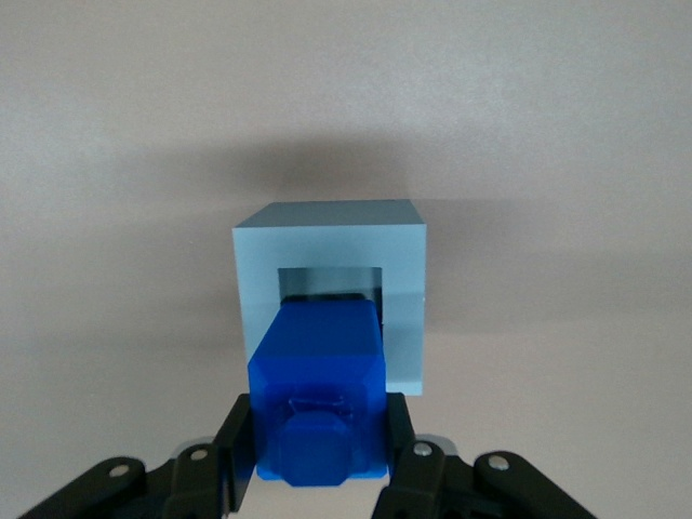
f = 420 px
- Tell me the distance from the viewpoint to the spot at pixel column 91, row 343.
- Around 30.5 cm.
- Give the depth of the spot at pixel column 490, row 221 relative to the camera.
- Around 26.7 cm.
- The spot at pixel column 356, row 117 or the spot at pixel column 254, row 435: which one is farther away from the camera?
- The spot at pixel column 356, row 117.
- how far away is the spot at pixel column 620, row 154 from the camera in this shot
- Around 25.2 cm.
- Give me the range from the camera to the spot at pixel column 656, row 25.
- Around 23.2 cm.
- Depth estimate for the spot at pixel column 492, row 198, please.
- Around 26.3 cm.
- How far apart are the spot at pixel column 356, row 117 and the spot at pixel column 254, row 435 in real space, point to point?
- Around 18.9 cm.
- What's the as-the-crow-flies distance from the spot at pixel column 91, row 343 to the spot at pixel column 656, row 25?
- Around 41.8 cm.
